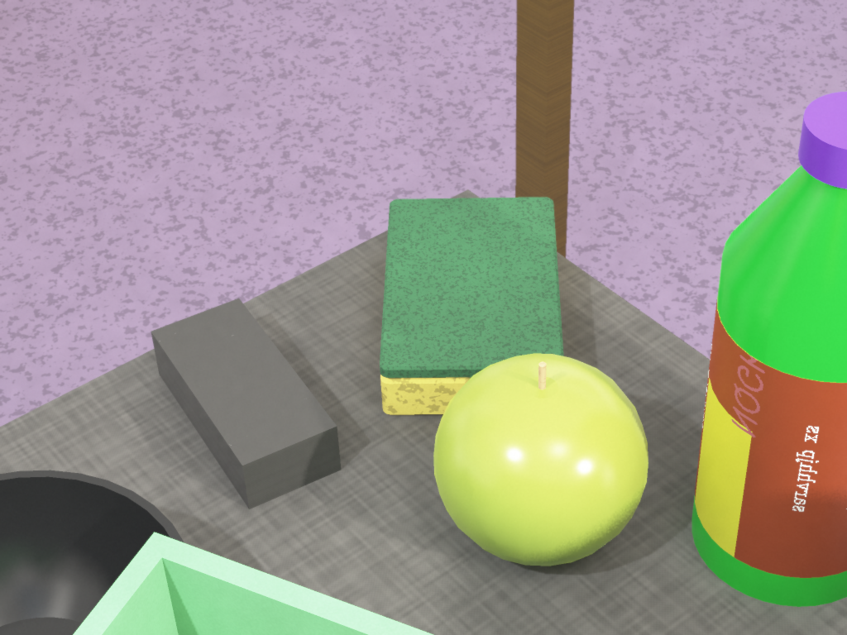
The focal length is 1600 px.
Next, the distance between the block at (246, 403) and the sponge at (464, 294). In centimetres, please. Format: JSON
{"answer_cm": 9.8}
Where along the depth axis is the block at (246, 403), counting from the camera? In centimetres, please. Format: JSON
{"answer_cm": 58.7}
From the camera, how far is the sponge at (464, 294)? In centimetres, please. Format: JSON
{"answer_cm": 62.5}
Point (473, 81) — depth? In centimetres, please. Format: JSON
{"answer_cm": 223.8}
